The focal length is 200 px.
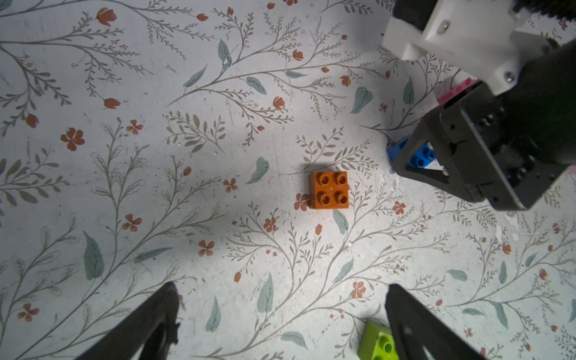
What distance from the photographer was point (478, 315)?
215 mm

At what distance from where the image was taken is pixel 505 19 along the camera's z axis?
0.342 ft

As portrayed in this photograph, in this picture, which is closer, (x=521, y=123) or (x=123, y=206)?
(x=521, y=123)

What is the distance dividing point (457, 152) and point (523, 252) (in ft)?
0.714

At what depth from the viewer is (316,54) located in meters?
0.211

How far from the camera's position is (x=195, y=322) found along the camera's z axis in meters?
0.166

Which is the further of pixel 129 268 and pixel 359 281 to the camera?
pixel 359 281

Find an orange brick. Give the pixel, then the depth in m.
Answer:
(328, 190), 0.179 m

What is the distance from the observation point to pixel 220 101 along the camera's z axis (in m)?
0.188

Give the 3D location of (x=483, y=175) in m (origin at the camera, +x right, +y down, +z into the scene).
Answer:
(0.118, -0.002, 0.121)

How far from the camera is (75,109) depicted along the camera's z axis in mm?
166

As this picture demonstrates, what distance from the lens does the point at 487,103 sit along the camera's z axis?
11.6 centimetres

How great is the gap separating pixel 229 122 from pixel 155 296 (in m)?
0.142

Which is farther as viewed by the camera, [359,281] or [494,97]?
[359,281]

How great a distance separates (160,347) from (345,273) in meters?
0.156

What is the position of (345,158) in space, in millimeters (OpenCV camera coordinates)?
(58, -20, 206)

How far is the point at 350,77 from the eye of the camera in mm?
216

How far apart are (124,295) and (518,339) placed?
39.6 cm
